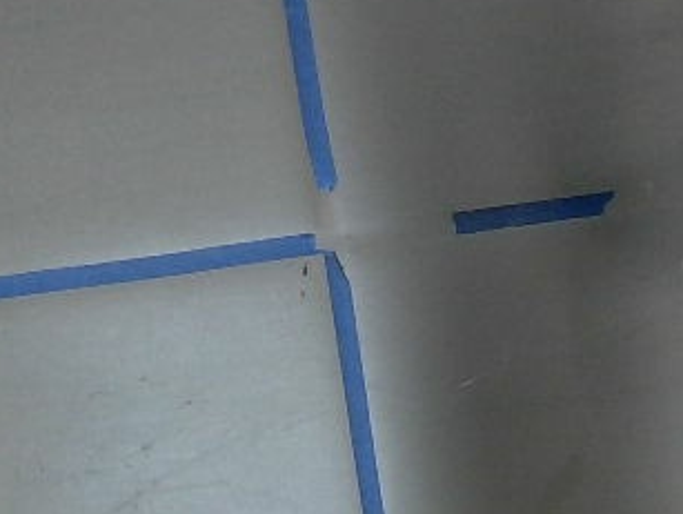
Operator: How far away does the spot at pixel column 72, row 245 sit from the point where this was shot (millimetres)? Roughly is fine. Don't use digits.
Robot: Four hundred eighty-three millimetres
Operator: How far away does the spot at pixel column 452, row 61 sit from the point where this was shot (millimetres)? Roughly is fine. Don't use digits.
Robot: Four hundred sixty-five millimetres
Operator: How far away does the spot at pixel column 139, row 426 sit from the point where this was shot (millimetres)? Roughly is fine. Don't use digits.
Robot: Four hundred eighty-eight millimetres
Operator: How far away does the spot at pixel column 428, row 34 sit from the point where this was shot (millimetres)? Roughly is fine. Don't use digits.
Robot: Four hundred sixty-four millimetres
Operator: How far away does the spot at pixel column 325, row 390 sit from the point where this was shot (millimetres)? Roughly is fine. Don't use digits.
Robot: Four hundred eighty millimetres
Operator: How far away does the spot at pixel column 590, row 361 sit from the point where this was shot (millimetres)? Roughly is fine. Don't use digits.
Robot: Four hundred seventy-one millimetres
